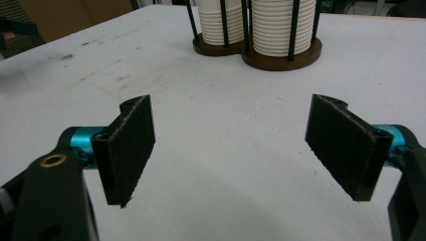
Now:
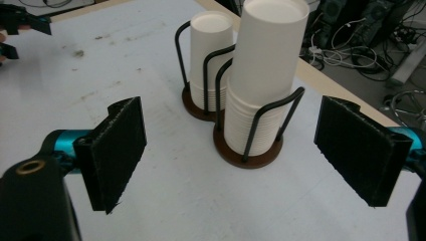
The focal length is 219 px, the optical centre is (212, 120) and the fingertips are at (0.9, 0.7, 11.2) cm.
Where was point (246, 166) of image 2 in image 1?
[295, 66]
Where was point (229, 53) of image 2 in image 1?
out of view
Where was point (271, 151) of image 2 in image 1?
[313, 47]
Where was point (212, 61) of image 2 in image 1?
out of view
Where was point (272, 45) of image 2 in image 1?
out of view
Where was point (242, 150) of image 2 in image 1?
[286, 49]
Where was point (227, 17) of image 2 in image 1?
out of view
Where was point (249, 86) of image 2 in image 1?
out of view
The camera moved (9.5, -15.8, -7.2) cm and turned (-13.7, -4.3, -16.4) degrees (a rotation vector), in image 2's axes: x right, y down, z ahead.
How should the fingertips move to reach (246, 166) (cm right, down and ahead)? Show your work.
In image 1: (295, 66)
Lens distortion: small
With the camera's turn undone = (295, 66) rotated by (13.7, 4.3, 16.4) degrees = (343, 36)
Disparity in y = 36 - 166 = -130 px
Pixels from centre = 36 - 120 = -84 px
Depth = (focal length * move down - pixels from centre * move ahead) / disparity = (219 * (-15.8) - (-84) * (-7.2)) / (-130) = (-3460.2 - 604.8) / (-130) = -4065 / (-130) = 31.3 cm
Right of the camera = (x - centre x) * depth / focal length = (246 - 212) * 31.3 / 219 = 4.9 cm
Down from the camera = (y - centre y) * depth / focal length = (166 - 120) * 31.3 / 219 = 6.6 cm
Offset = (right, down, depth) - fingertips = (4.9, 6.6, 31.3) - (0.9, 0.7, 11.2) = (4.0, 5.9, 20.1) cm
Would closing now pinch that exact spot? no
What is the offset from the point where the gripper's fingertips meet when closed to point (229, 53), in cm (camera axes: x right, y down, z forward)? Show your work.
In image 1: out of view, so can't triangulate
Depth by eye ~ 28.6 cm
Right of the camera = (x - centre x) * depth / focal length = (229 - 212) * 28.6 / 219 = 2.2 cm
Down from the camera = (y - centre y) * depth / focal length = (53 - 120) * 28.6 / 219 = -8.7 cm
Offset = (right, down, depth) - fingertips = (2.2, -8.7, 28.6) - (0.9, 0.7, 11.2) = (1.3, -9.4, 17.4) cm
Would closing now pinch that exact spot? no
